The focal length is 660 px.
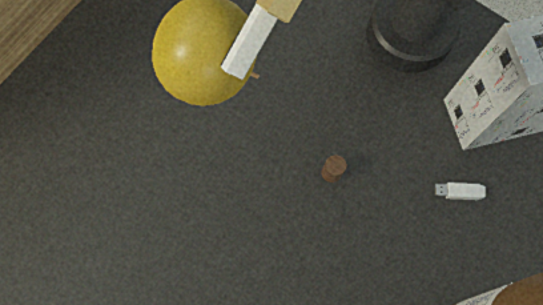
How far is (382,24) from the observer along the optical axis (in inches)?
30.25

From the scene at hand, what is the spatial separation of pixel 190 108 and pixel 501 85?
31.5 centimetres

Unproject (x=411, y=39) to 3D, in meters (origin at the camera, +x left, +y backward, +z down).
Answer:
(-0.147, -0.759, -0.120)

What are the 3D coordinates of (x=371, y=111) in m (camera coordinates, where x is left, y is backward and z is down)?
(-0.109, -0.770, -0.044)

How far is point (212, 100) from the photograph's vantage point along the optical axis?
1.280 ft

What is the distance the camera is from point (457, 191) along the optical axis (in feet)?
2.41

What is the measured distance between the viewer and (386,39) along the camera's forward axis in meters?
0.76

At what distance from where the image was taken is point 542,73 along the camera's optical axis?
2.029ft

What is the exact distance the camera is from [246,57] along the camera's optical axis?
366mm

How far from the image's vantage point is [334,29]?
802 millimetres

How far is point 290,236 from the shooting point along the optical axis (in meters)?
0.71

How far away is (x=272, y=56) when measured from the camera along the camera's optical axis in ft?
2.57

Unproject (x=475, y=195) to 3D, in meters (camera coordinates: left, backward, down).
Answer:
(-0.211, -0.734, 0.047)
